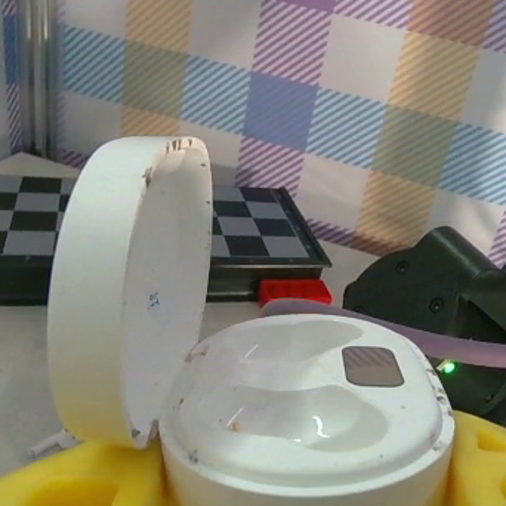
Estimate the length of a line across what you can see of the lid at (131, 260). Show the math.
True span ~ 3.6 cm
Endpoints: (106, 441), (149, 136)
Span in pixels = sqrt((149 - 106)**2 + (441 - 136)**2) = 308 px
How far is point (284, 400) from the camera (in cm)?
7.5
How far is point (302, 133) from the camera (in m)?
0.750
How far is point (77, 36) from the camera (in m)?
0.769
